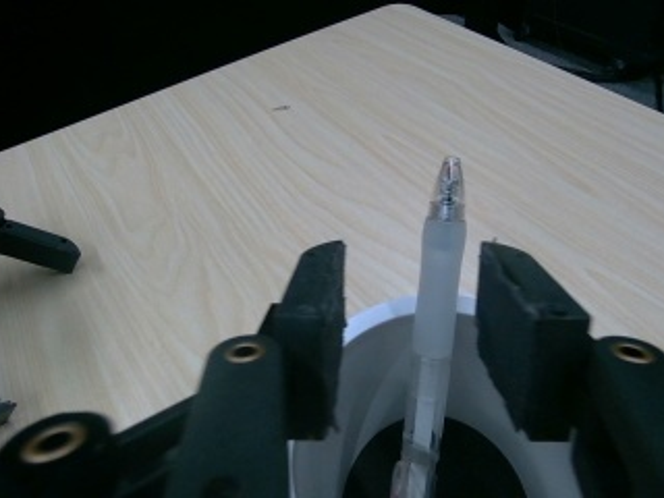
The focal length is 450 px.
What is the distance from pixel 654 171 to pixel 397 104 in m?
0.199

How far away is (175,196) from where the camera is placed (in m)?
0.334

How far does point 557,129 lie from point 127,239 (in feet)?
1.040

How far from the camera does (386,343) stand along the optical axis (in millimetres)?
139

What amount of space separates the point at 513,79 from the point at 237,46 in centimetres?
68.5

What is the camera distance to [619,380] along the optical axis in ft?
0.190

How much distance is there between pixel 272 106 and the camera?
1.301 ft

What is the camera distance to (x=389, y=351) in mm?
142

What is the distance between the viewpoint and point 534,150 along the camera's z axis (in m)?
0.316

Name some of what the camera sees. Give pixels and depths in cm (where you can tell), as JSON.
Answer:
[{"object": "clear pen", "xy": [436, 281]}, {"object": "cup", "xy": [376, 320], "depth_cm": 13.1}]

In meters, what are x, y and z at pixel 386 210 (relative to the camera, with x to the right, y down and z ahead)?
(0.037, -0.025, 0.294)

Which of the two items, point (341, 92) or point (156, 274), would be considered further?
point (341, 92)

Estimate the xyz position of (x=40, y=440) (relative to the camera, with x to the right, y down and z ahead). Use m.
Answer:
(-0.036, 0.024, 0.060)

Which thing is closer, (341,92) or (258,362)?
(258,362)

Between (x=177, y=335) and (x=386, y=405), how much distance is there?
13.5cm

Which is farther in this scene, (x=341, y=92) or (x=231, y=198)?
(x=341, y=92)

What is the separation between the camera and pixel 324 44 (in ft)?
1.530

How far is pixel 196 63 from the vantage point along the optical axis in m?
0.881
